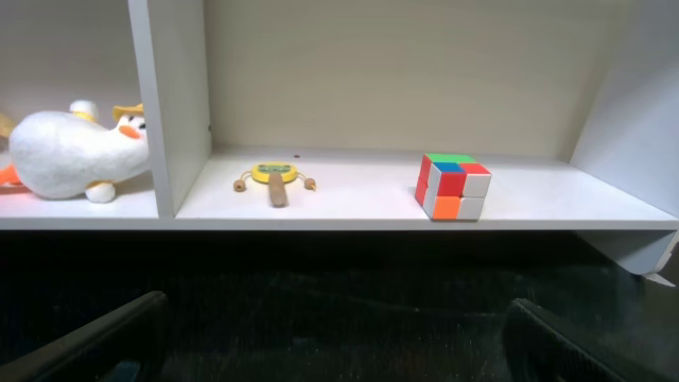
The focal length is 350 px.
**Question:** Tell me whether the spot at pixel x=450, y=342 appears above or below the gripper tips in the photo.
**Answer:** Below

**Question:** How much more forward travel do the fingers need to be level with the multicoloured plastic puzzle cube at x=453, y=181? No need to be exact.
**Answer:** About 21 cm

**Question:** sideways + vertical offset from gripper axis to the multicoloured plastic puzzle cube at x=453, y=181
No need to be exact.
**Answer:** Right: 10 cm, down: 6 cm

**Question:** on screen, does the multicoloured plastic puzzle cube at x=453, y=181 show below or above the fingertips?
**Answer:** Above

